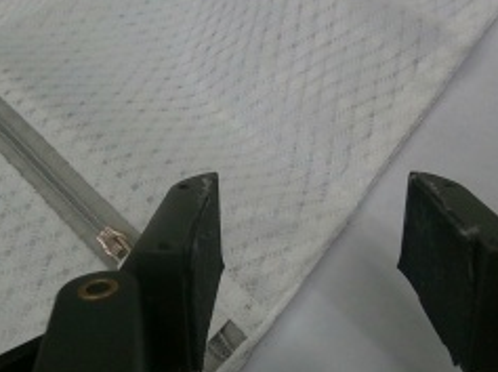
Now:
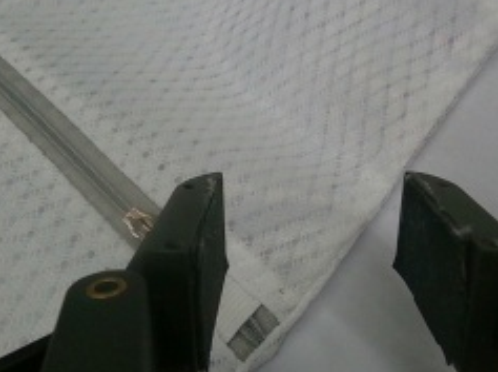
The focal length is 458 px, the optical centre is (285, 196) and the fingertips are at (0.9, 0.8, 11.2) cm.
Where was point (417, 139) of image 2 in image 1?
[381, 158]
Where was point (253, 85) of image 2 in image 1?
[226, 105]
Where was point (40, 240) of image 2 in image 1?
[17, 259]
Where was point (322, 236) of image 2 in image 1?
[288, 253]
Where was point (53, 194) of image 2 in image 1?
[29, 214]
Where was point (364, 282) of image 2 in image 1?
[330, 296]
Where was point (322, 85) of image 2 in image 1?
[292, 105]
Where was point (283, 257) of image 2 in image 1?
[250, 273]
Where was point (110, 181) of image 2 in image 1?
[85, 201]
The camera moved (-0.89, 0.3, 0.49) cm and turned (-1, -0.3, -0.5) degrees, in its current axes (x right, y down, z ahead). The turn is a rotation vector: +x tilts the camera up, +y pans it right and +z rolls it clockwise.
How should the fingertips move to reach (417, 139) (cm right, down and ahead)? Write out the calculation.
In image 1: (381, 158)
Lens distortion: small
Corrected for the turn = (381, 158) rotated by (1, 0.3, 0.5) degrees = (384, 151)
Parallax in x = 384 - 417 = -33 px
Pixels from centre = 384 - 285 = 99 px
Depth = (focal length * move right - pixels from centre * move ahead) / parallax = (458 * (-0.89) - 99 * 0.49) / (-33) = (-407.62 - 48.51) / (-33) = -456.13 / (-33) = 13.8 cm
Right of the camera = (x - centre x) * depth / focal length = (417 - 285) * 13.8 / 458 = 4.0 cm
Down from the camera = (y - centre y) * depth / focal length = (139 - 196) * 13.8 / 458 = -1.7 cm
From the fingertips = (right, down, depth) - fingertips = (4.0, -1.7, 13.8) - (0.9, 0.8, 11.2) = (3.1, -2.5, 2.6) cm
Is that point where the fingertips would close? no
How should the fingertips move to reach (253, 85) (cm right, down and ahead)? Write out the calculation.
In image 1: (226, 105)
Lens distortion: small
Corrected for the turn = (226, 105) rotated by (1, 0.3, 0.5) degrees = (229, 96)
Parallax in x = 229 - 253 = -24 px
Pixels from centre = 229 - 285 = -56 px
Depth = (focal length * move right - pixels from centre * move ahead) / parallax = (458 * (-0.89) - (-56) * 0.49) / (-24) = (-407.62 - (-27.44)) / (-24) = -380.18 / (-24) = 15.8 cm
Right of the camera = (x - centre x) * depth / focal length = (253 - 285) * 15.8 / 458 = -1.1 cm
Down from the camera = (y - centre y) * depth / focal length = (85 - 196) * 15.8 / 458 = -3.8 cm
From the fingertips = (right, down, depth) - fingertips = (-1.1, -3.8, 15.8) - (0.9, 0.8, 11.2) = (-2.0, -4.6, 4.6) cm
Is that point where the fingertips would close? no
